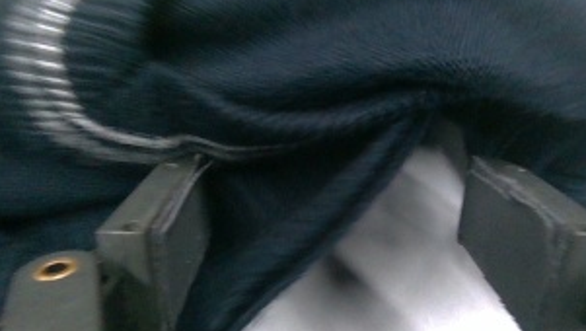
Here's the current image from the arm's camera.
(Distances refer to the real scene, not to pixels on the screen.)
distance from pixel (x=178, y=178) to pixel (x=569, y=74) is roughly 89 millimeters
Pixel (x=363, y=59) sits 88 millimeters from the camera.
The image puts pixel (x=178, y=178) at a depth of 96 millimeters.
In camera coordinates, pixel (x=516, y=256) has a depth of 83 millimeters.
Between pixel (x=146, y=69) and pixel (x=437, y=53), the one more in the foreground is pixel (x=437, y=53).
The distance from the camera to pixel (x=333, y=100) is 92 millimeters.
